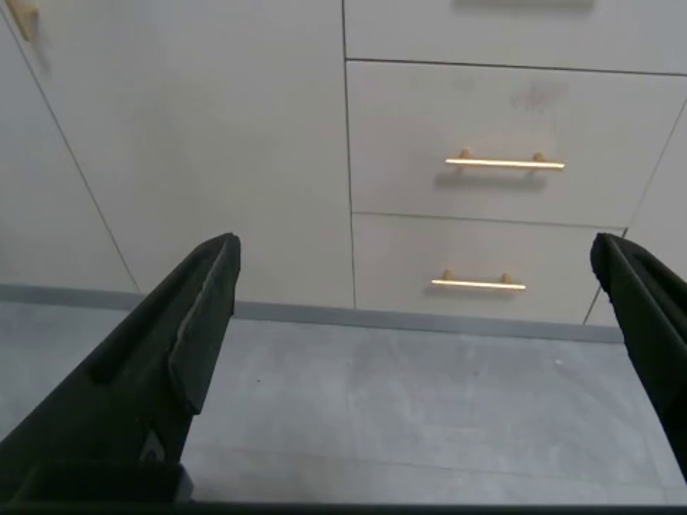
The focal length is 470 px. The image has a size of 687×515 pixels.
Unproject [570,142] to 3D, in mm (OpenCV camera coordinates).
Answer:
(300, -153, 595)

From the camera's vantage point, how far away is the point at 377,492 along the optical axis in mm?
705

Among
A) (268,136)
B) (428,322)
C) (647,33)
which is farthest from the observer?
(428,322)

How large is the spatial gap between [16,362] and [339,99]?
2.622ft

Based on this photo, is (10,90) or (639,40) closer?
(639,40)

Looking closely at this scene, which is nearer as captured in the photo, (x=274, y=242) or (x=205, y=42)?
(x=205, y=42)

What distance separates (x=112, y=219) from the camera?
81.5 centimetres

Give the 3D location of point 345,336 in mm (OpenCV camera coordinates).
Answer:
(6, 154, 917)

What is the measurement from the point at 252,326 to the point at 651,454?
73.6 centimetres

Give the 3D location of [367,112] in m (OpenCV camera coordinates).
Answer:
(0.032, -0.189, 0.608)

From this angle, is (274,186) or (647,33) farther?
(274,186)

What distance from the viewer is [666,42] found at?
1.628 feet

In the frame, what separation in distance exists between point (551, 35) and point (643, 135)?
0.625ft

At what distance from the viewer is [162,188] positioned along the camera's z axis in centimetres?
75.0

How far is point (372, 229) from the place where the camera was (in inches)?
29.45

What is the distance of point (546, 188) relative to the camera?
0.649 metres

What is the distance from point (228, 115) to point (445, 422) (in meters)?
0.585

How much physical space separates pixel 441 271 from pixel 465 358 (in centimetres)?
19.0

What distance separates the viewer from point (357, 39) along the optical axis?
1.793 feet

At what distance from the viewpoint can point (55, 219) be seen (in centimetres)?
83.4

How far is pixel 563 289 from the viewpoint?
78.9 cm

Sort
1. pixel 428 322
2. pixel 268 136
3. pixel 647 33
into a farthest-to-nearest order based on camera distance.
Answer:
pixel 428 322, pixel 268 136, pixel 647 33

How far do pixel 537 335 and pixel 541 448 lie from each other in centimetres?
23.2
